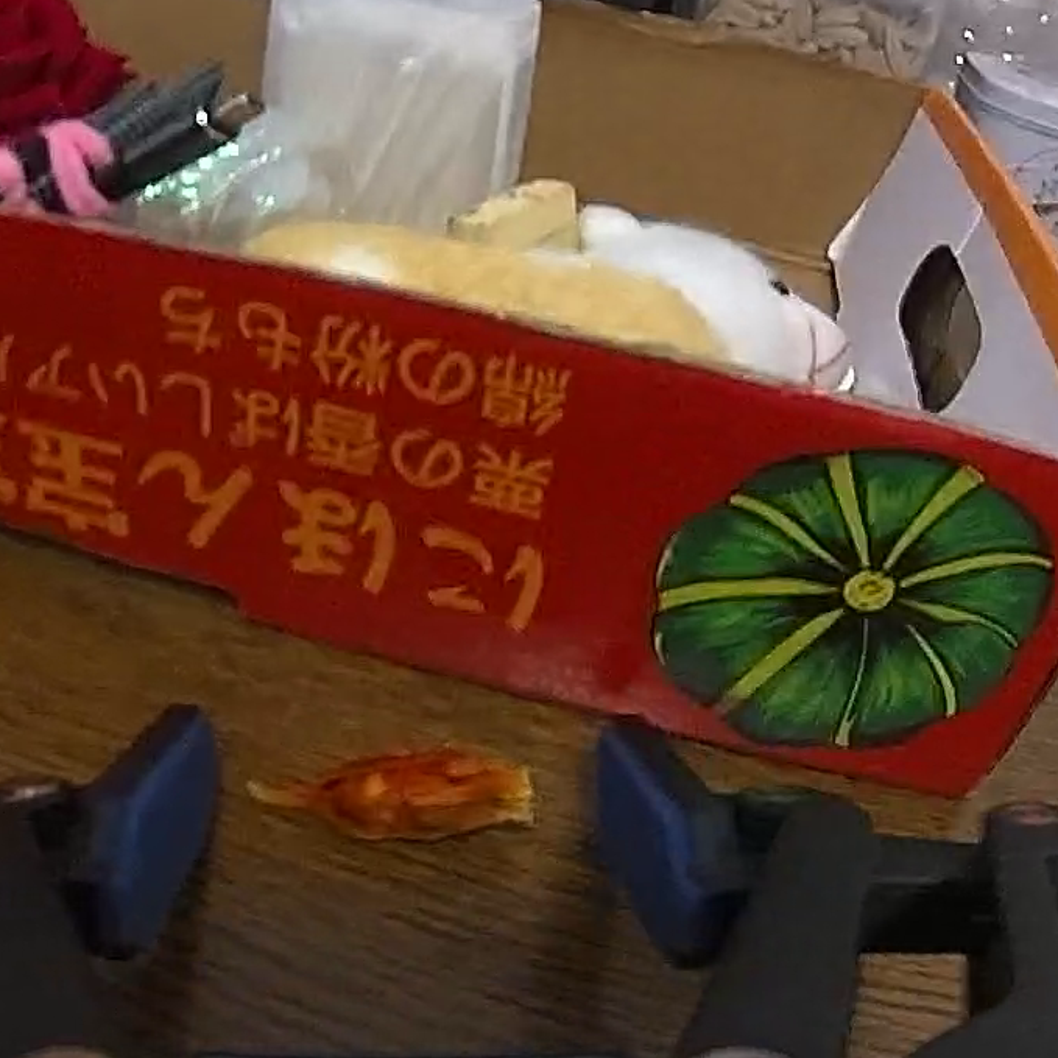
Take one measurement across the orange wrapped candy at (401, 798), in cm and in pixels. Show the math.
Real size ≈ 3.7 cm
Edge pixels: (285, 816), (532, 778)
Size in the image = sqrt((532 - 285)^2 + (816 - 778)^2) = 250 px
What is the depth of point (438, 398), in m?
0.158
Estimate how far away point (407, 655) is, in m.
0.189
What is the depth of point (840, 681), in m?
0.168
